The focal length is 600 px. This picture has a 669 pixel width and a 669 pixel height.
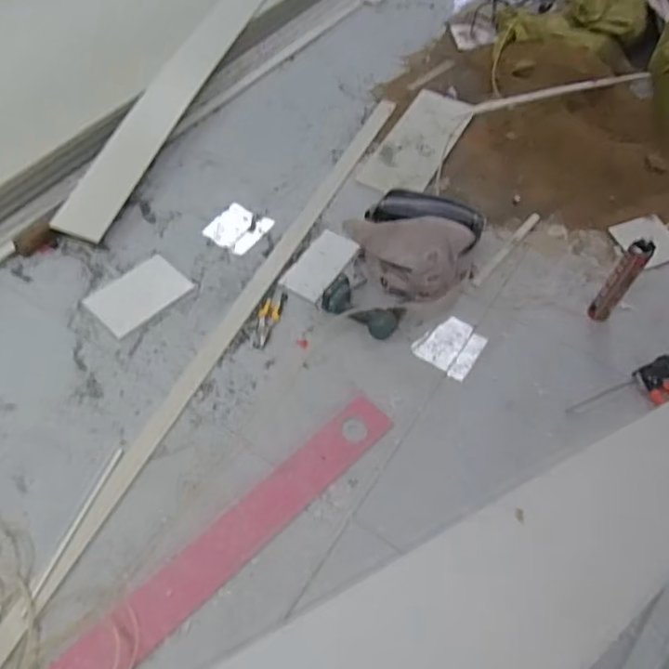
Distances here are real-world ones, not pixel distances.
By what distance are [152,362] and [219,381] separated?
0.597 feet

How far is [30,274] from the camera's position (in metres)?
1.627

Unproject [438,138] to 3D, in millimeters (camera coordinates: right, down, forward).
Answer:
(313, -590, 1806)

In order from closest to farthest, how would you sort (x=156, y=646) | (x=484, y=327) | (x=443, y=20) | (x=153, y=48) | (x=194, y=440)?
(x=156, y=646) → (x=194, y=440) → (x=484, y=327) → (x=153, y=48) → (x=443, y=20)

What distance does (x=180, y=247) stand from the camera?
5.588ft

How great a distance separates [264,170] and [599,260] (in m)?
1.016

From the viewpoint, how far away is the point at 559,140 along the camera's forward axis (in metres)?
1.783

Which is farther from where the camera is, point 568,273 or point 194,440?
point 568,273

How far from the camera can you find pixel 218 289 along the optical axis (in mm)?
1651

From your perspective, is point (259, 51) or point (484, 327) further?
point (259, 51)

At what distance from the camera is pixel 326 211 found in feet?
5.792

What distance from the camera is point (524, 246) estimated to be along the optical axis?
1.695 meters

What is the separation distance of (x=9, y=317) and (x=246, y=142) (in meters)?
0.860

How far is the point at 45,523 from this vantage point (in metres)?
1.308

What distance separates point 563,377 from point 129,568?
111.3 cm

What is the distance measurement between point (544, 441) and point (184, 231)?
1125mm

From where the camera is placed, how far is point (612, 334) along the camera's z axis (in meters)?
1.534

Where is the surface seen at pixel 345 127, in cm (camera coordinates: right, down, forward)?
(3.4, -65.6, 190.0)

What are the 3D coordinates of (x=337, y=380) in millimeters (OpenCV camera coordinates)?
(8, 117, 1526)

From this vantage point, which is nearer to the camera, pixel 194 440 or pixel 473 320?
pixel 194 440

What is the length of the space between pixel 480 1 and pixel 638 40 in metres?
0.569

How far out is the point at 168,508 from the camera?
1.348 m

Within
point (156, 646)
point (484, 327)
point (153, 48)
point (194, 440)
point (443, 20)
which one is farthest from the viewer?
point (443, 20)
